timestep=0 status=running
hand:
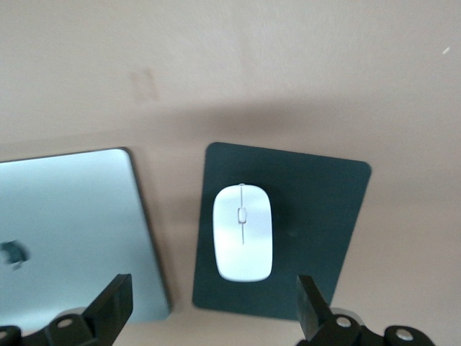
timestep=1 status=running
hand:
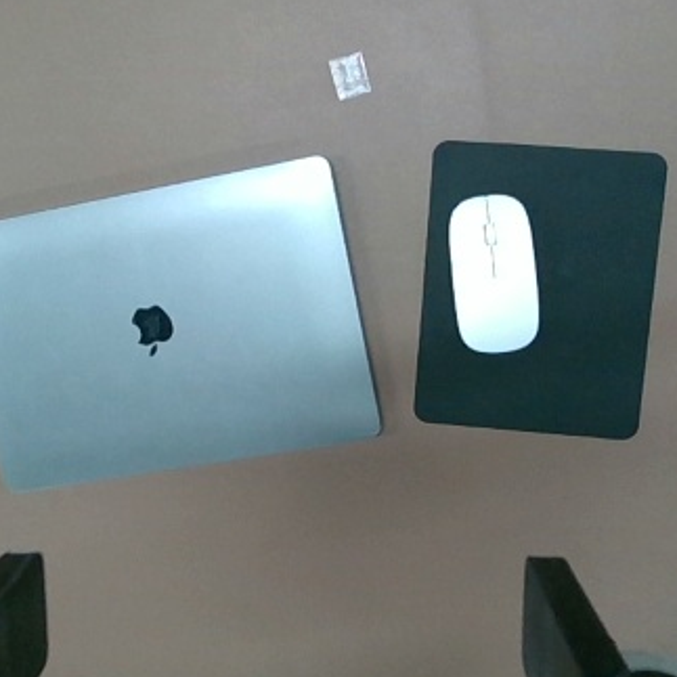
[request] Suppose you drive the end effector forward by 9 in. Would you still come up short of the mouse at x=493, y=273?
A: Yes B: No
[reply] A
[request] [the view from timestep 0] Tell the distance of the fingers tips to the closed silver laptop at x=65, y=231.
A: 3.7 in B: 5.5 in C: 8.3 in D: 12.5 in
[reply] C
